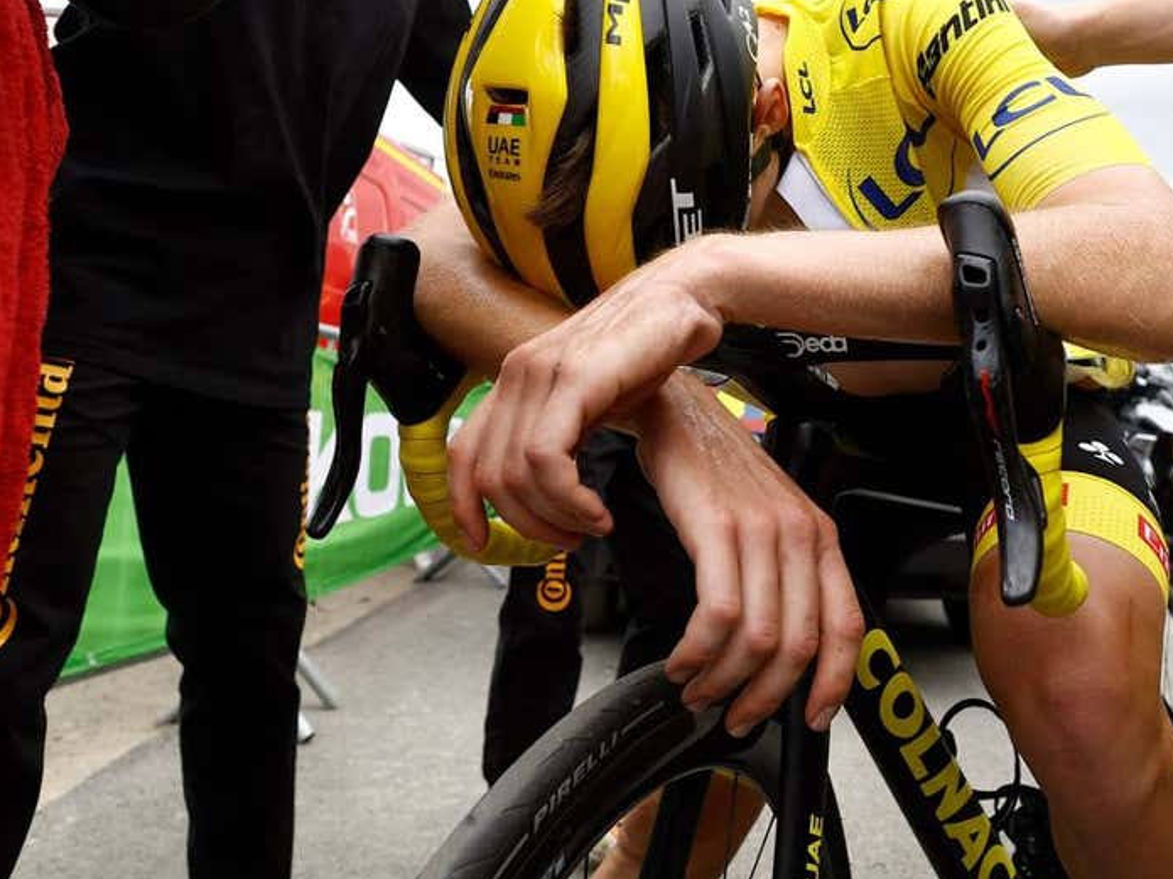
> Identify the one closer to the camera: the brake lever at (x=1000, y=375) or the jersey sleeve at (x=994, y=80).
the brake lever
> Tell me the width of the brake lever at (x=1000, y=375) in the real world. I need it in inches.
approximately 1.9in
> How far does the brake lever at (x=1000, y=375) extend at its longest (inches)?
approximately 8.2in
> The yellow and black helmet at (x=600, y=98) — depth (inches)?
approximately 34.7in
